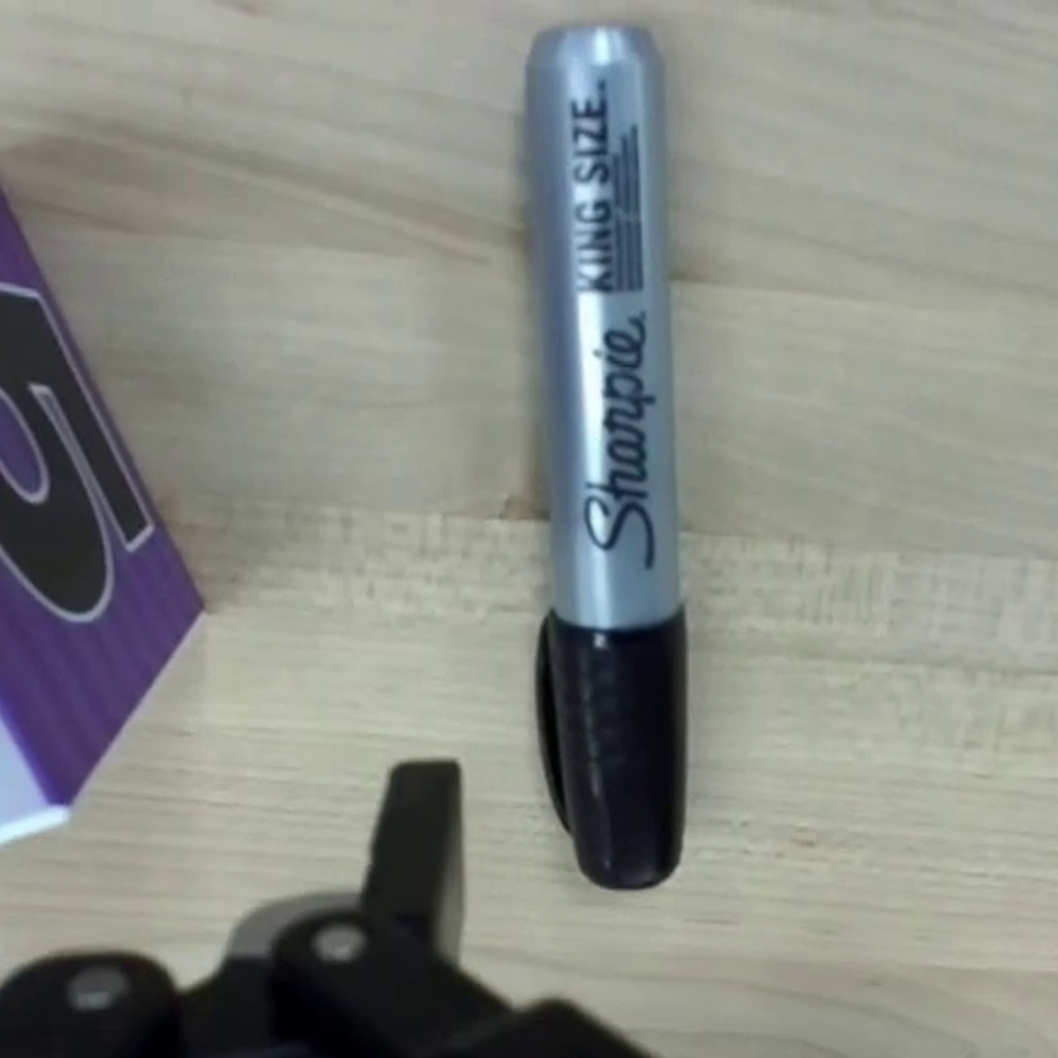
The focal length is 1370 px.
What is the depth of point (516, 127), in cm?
21.7
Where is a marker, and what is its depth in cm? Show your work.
Location: (598, 155)
Edges: (548, 458), (672, 455)
Apparent span = √((672 − 548)² + (458 − 455)²) = 124 px
Actual span ≈ 2.0 cm
Depth = focal length × actual span ÷ apparent span = 1370 × 2.0 ÷ 124 = 22.1 cm
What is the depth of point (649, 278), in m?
0.21
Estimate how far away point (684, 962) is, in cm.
27.1
